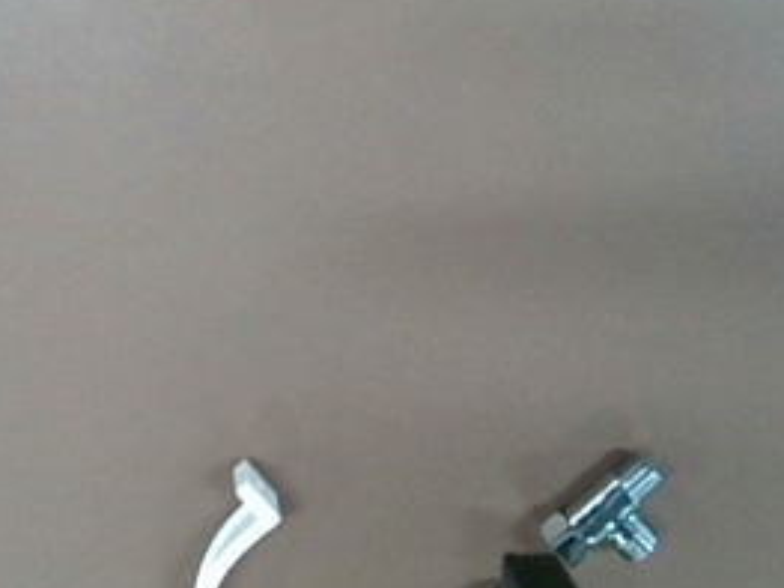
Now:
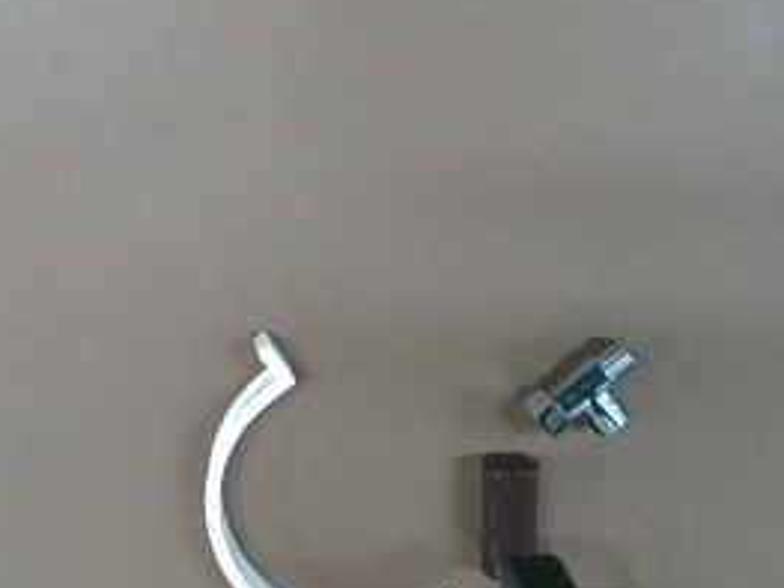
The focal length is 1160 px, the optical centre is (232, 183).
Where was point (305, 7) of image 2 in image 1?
[269, 97]
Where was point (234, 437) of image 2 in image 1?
[217, 576]
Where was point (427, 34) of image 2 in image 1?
[411, 120]
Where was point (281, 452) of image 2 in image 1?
[271, 587]
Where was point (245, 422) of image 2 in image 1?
[229, 562]
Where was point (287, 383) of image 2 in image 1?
[272, 521]
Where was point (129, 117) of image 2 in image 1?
[78, 231]
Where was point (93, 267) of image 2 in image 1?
[50, 396]
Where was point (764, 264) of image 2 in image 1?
out of view
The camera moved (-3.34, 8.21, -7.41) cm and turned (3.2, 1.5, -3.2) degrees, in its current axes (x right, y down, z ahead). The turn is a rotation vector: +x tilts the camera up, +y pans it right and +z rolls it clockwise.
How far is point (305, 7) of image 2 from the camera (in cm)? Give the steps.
Match in image 1: (269, 97)
Lens distortion: small
Corrected for the turn = (269, 97) rotated by (-3.2, -1.5, 3.2) degrees = (241, 163)
Disparity in y = 163 - 7 = 156 px
Pixels from centre = 163 - 183 = -20 px
Depth = (focal length · move down - pixels from centre · move ahead) / disparity = (1160 · 8.21 - (-20) · (-7.41)) / 156 = (9523.6 - 148.2) / 156 = 9375.4 / 156 = 60.1 cm
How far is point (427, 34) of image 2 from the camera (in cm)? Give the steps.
Match in image 1: (411, 120)
Lens distortion: small
Corrected for the turn = (411, 120) rotated by (-3.2, -1.5, 3.2) degrees = (381, 194)
Disparity in y = 194 - 34 = 160 px
Pixels from centre = 194 - 183 = 11 px
Depth = (focal length · move down - pixels from centre · move ahead) / disparity = (1160 · 8.21 - 11 · (-7.41)) / 160 = (9523.6 - (-81.51)) / 160 = 9605.11 / 160 = 60.0 cm
